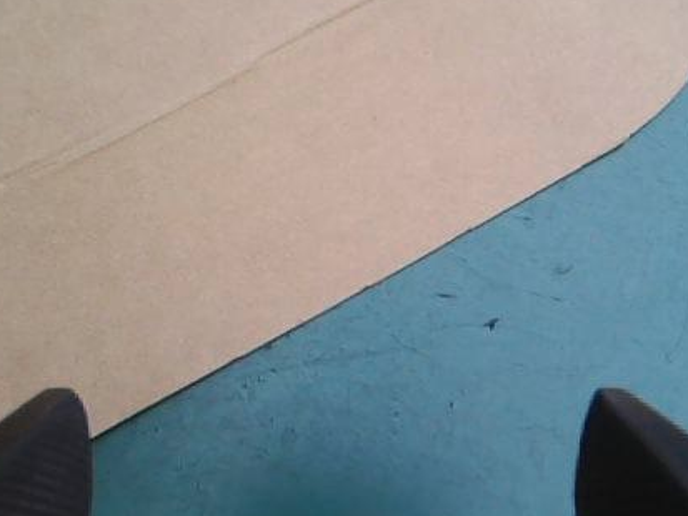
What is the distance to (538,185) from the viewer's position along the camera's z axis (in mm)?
308

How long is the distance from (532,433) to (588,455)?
6.81 inches

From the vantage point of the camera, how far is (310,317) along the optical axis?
0.962 ft

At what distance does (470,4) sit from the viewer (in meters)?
0.327

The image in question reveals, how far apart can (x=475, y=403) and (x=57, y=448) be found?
0.658 ft

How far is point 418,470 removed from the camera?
11.10 inches

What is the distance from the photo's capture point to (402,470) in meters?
0.282

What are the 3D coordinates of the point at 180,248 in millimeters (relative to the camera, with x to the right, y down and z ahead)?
(-59, -3, 297)

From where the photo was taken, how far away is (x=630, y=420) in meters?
0.109

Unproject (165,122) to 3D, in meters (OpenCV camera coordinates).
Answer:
(-0.068, -0.052, 0.309)

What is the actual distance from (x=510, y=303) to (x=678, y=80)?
0.112 metres

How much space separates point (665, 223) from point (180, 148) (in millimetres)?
181

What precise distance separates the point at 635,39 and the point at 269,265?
0.169 m

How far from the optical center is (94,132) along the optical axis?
307 mm

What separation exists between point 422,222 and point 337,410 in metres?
0.075

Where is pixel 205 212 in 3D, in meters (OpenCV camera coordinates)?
(-0.051, -0.017, 0.301)

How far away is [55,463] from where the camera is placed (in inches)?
4.23

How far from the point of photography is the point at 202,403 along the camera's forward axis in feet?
0.935
